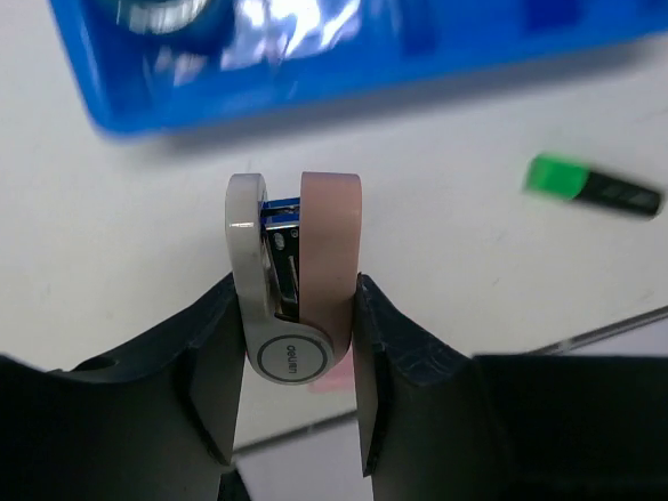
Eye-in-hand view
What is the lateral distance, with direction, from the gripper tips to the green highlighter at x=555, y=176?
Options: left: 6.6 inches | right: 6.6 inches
right: 6.6 inches
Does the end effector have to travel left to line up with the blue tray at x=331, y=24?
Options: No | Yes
No
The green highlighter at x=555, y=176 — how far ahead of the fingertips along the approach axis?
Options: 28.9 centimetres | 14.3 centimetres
14.3 centimetres
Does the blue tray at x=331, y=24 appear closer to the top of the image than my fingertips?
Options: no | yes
yes
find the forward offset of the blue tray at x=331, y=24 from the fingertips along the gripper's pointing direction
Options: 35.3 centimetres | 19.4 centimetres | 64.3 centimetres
19.4 centimetres
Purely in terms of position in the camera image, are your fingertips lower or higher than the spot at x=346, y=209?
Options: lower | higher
lower
